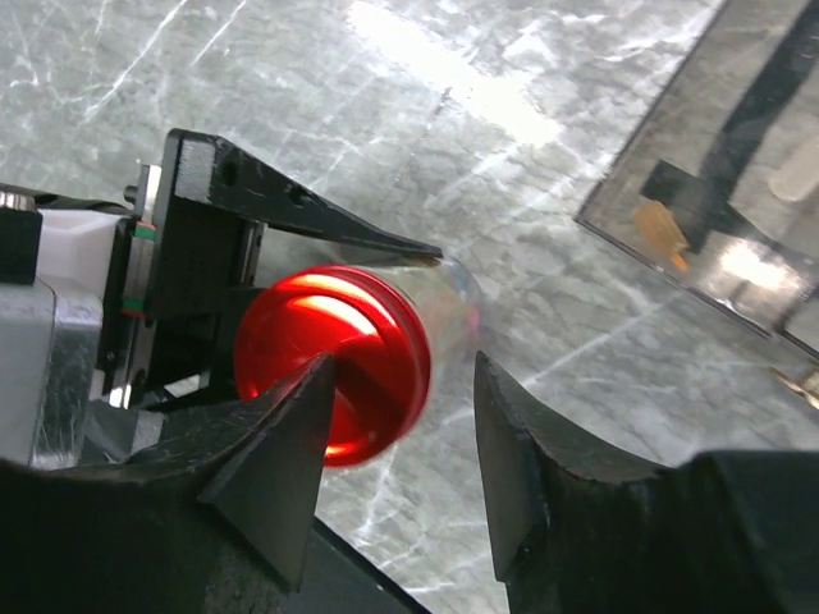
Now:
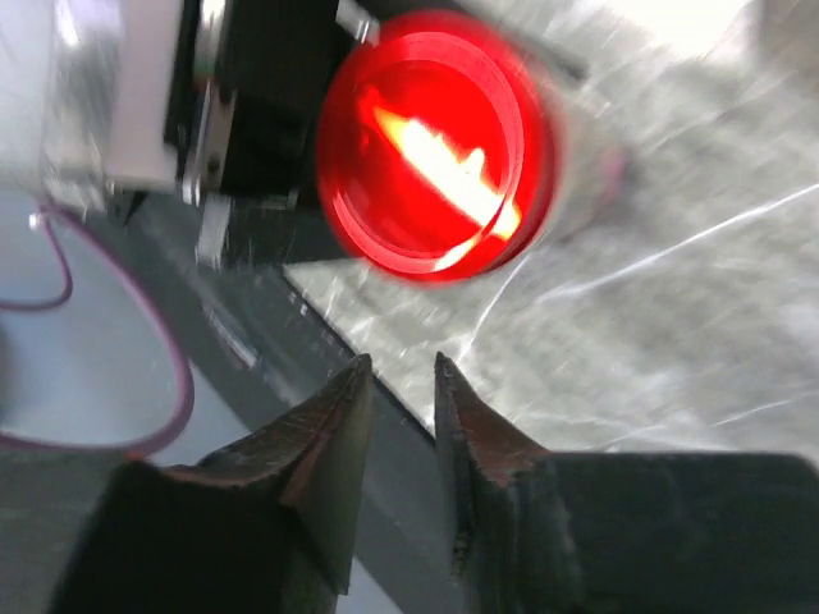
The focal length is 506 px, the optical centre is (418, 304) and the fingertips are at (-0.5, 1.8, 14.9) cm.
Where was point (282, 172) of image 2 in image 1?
[194, 354]
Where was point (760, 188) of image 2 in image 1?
[602, 320]
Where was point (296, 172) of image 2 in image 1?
[207, 353]
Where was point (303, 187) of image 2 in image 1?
[215, 367]
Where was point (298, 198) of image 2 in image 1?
[210, 379]
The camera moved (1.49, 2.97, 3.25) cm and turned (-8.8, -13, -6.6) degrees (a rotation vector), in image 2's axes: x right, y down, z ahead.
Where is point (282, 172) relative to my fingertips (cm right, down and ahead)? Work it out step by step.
Match in image 1: (194, 354)
Lens distortion: small
With the camera's turn undone = (194, 354) rotated by (8.8, 13, 6.6) degrees = (321, 257)
Shift in y = 257 − 172 = 85 px
Pixels from centre = 257 − 304 = -47 px
Depth = (focal length × move down − pixels from centre × move ahead) ÷ shift = (506 × 2.97 − (-47) × 3.25) ÷ 85 = (1502.82 − (-152.75)) ÷ 85 = 1655.57 ÷ 85 = 19.5 cm
Right of the camera = (x − centre x) × depth ÷ focal length = (282 − 418) × 19.5 ÷ 506 = -5.2 cm
Down from the camera = (y − centre y) × depth ÷ focal length = (172 − 304) × 19.5 ÷ 506 = -5.1 cm
From the fingertips = (right, down, depth) − fingertips = (-5.2, -5.1, 19.5) − (-0.5, 1.8, 14.9) = (-4.7, -6.9, 4.6) cm
Would closing now pinch that exact spot? no
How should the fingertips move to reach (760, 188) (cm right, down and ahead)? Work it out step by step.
Match in image 1: (602, 320)
Lens distortion: small
With the camera's turn undone = (602, 320) rotated by (8.8, 13, 6.6) degrees = (749, 270)
Shift in y = 270 − 188 = 82 px
Pixels from centre = 270 − 304 = -34 px
Depth = (focal length × move down − pixels from centre × move ahead) ÷ shift = (506 × 2.97 − (-34) × 3.25) ÷ 82 = (1502.82 − (-110.5)) ÷ 82 = 1613.32 ÷ 82 = 19.7 cm
Right of the camera ≈ 13.5 cm
Down from the camera ≈ -4.6 cm
From the fingertips = (right, down, depth) − fingertips = (13.5, -4.6, 19.7) − (-0.5, 1.8, 14.9) = (14.0, -6.4, 4.8) cm
Would closing now pinch that exact spot? no
